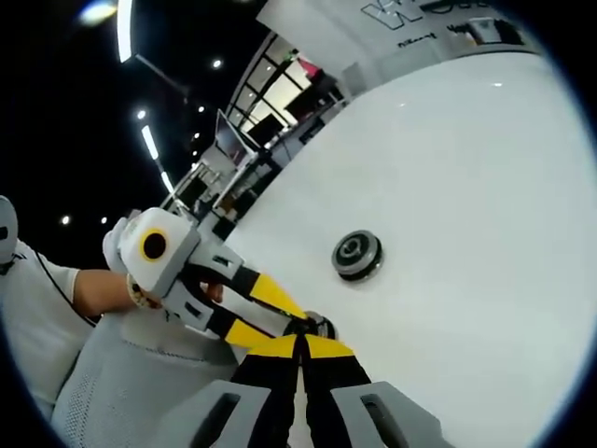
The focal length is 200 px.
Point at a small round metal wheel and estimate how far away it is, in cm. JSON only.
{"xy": [357, 256], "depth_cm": 14.6}
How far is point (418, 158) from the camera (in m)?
0.200
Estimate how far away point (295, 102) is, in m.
2.662
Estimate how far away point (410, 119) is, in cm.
28.3
